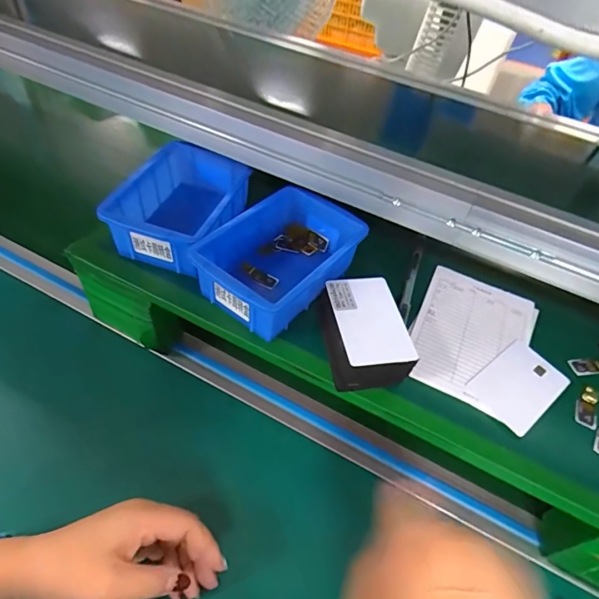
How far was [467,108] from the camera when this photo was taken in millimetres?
580

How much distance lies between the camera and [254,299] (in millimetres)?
314

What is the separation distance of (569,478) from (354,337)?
192mm

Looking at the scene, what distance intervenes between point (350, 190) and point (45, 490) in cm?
43.1

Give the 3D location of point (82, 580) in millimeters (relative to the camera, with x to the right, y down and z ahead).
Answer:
(-138, 179, 262)

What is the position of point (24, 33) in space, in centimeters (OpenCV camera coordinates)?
(-27.3, -26.4, 40.9)

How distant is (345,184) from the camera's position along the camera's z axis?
0.362 m

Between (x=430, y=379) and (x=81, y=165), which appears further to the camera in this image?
(x=81, y=165)

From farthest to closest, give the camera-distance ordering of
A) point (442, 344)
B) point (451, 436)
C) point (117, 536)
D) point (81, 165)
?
point (81, 165) > point (442, 344) > point (451, 436) > point (117, 536)

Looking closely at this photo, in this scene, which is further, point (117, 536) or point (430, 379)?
point (430, 379)

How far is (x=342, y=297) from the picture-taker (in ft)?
1.118

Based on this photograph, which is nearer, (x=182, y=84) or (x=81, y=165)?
(x=182, y=84)

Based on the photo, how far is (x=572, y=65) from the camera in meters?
0.854

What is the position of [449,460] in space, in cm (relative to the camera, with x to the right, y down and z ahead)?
(11.9, 12.8, 32.7)

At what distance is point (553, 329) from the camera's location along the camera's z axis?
395 millimetres

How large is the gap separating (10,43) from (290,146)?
320 mm

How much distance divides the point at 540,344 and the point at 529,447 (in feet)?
0.354

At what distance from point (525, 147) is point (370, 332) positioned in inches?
17.53

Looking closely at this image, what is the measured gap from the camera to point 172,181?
451mm

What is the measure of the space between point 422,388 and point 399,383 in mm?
18

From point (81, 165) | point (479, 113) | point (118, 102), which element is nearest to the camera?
point (118, 102)

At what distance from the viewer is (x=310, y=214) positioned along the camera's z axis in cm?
41.2

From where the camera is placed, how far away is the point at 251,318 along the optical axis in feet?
1.119
